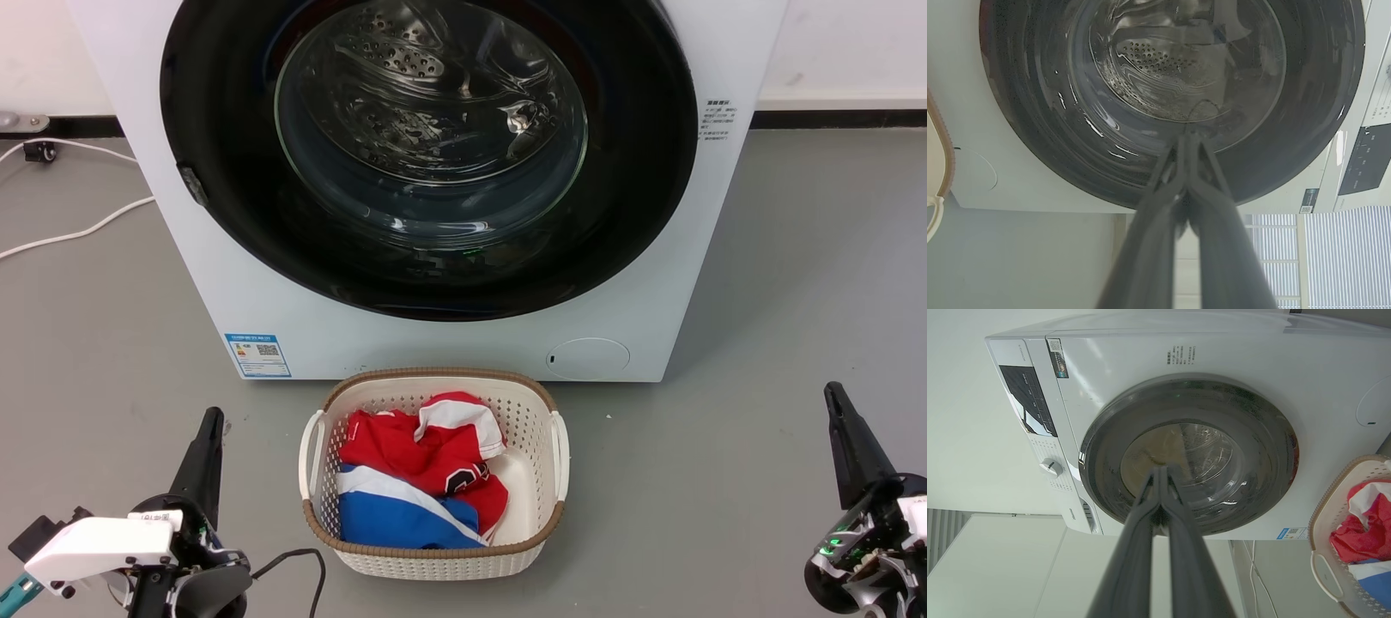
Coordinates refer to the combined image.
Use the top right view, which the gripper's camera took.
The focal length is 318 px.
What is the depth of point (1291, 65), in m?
0.441
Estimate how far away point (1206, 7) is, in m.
0.439
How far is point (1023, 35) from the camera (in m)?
0.403
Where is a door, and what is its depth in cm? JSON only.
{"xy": [1035, 26], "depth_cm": 40.2}
